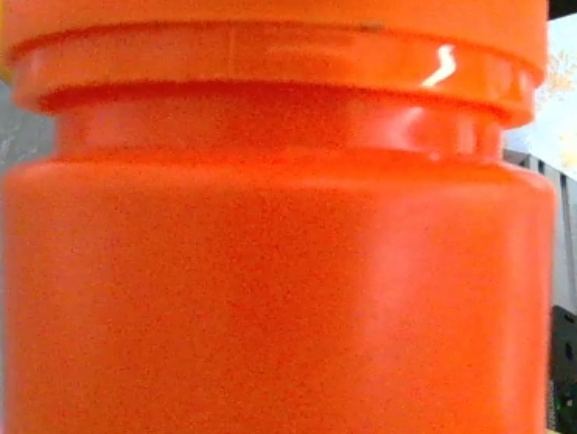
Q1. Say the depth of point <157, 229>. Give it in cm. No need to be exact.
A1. 5cm

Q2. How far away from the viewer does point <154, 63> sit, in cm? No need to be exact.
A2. 5cm

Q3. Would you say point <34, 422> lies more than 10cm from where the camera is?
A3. no

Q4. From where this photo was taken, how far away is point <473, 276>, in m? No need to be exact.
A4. 0.05m

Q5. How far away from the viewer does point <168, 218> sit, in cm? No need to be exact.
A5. 5cm

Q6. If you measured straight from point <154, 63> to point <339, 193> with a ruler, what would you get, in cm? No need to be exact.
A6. 2cm

